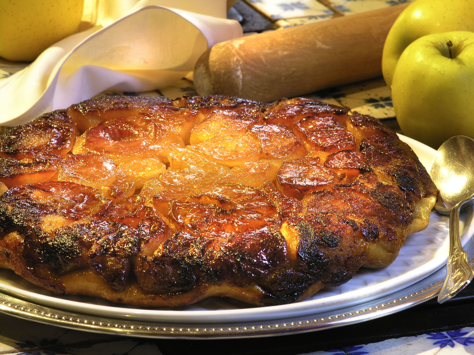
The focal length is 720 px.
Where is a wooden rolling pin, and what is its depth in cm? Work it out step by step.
Pixel: (298, 58)
Opposite edges: (194, 81), (406, 5)
Apparent span = sqrt((406 - 194)^2 + (81 - 5)^2) = 225 px
Physical span ≈ 21.0 cm
Depth = focal length * physical span / apparent span = 720 * 21.0 / 225 = 67.2 cm
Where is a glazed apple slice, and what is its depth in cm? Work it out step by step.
Pixel: (217, 198)
Opposite edges: (154, 196), (272, 202)
Apparent span = sqrt((272 - 154)^2 + (202 - 196)^2) = 118 px
Physical span ≈ 7.6 cm
Depth = focal length * physical span / apparent span = 720 * 7.6 / 118 = 46.4 cm
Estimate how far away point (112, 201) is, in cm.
46.3
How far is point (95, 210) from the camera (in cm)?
45.5
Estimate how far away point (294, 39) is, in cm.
67.0
